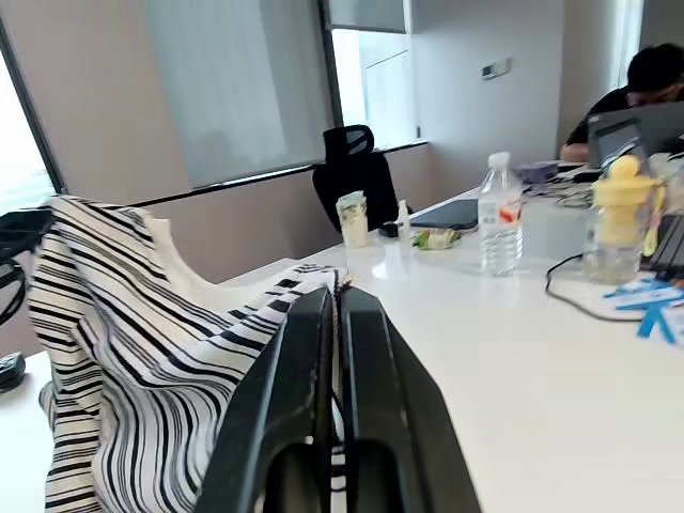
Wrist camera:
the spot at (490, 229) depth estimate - 60.7 centimeters.
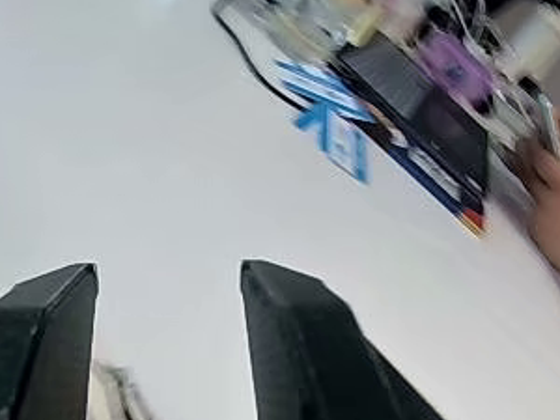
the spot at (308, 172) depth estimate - 43.3 centimeters.
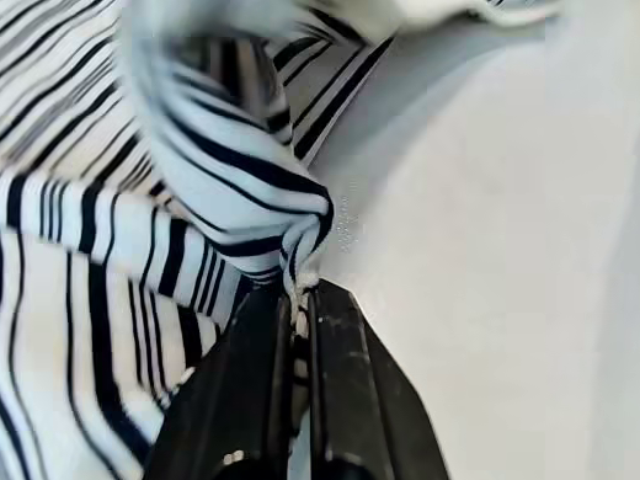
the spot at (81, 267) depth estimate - 8.9 centimeters.
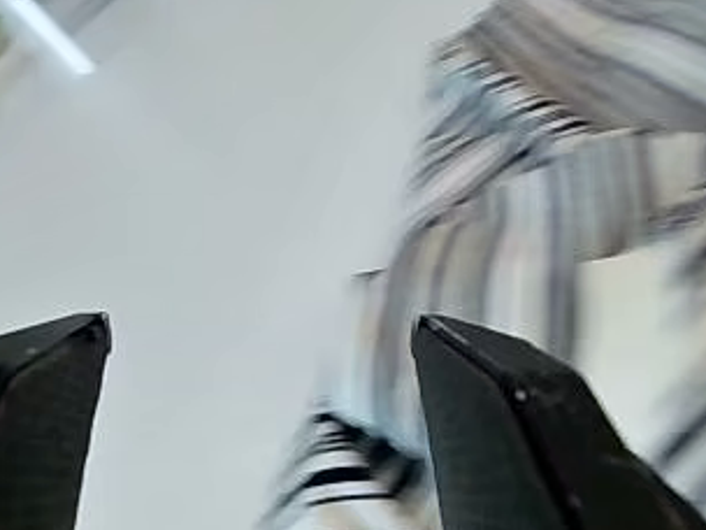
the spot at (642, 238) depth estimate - 20.0 centimeters.
